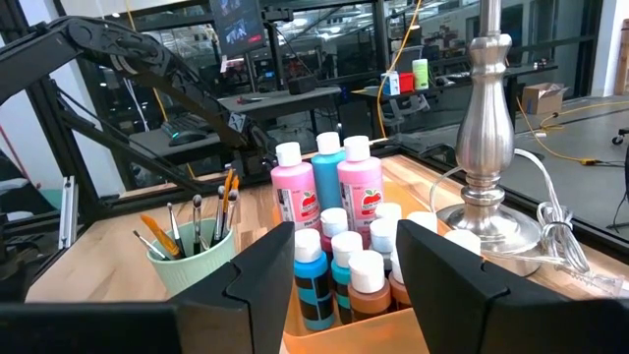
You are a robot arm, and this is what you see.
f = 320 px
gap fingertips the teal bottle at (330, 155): 11 inches
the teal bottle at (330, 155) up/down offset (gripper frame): down 2 inches
